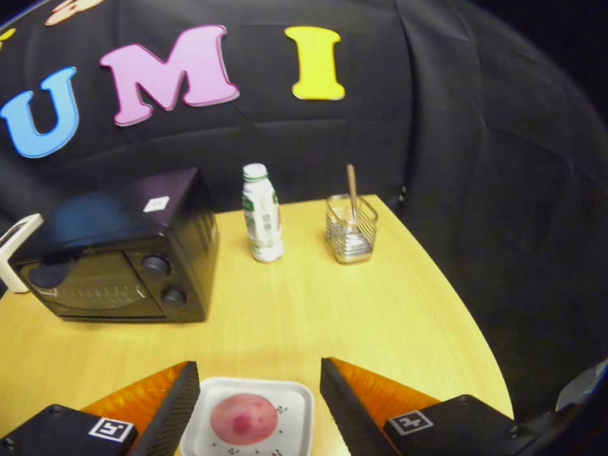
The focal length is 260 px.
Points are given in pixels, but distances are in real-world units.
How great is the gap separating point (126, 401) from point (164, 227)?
0.750 ft

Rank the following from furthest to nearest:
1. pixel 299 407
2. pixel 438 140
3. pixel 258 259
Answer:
pixel 438 140
pixel 258 259
pixel 299 407

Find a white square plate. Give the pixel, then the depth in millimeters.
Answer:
(292,441), 194 millimeters

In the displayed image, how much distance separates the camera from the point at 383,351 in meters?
0.305

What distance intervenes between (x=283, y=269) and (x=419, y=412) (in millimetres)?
421

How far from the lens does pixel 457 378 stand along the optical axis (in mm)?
246

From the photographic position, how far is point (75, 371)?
0.800 ft

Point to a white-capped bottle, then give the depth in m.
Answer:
(262,214), 0.428 m

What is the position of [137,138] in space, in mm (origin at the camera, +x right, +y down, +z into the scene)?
(-456, -315, 607)

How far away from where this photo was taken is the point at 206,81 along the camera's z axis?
0.574m

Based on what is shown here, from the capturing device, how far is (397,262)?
1.557 feet

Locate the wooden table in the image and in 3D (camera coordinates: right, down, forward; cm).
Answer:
(301, 311), at (-0.1, 14.4, 38.3)

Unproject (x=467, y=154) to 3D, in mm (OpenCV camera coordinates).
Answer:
(480, -254, 628)

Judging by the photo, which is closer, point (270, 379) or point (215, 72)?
point (270, 379)

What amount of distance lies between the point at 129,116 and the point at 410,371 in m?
0.895

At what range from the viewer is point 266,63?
58.0cm

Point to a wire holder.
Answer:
[351,234]

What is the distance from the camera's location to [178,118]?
2.013ft

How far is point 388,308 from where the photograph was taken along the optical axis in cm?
37.6

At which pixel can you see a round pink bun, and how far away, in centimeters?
(242, 420), 21.6 centimeters

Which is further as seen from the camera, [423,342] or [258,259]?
[258,259]

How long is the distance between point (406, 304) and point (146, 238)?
0.379 meters
